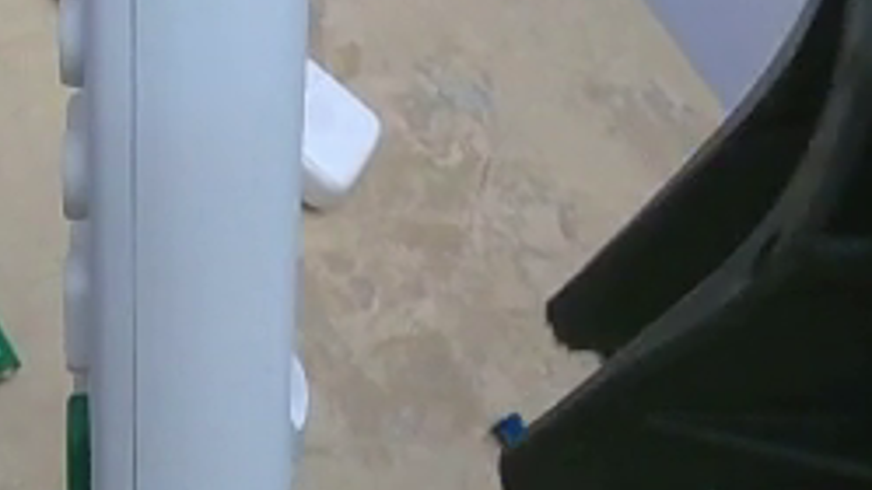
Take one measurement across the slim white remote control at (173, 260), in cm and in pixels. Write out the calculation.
Physical size ≈ 1.9 cm
Endpoints: (71, 256), (298, 265)
Size in the image = √((298 - 71)² + (265 - 256)²) = 227 px
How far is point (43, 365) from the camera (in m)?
0.393
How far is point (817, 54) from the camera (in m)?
0.268
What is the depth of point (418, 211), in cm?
53.4
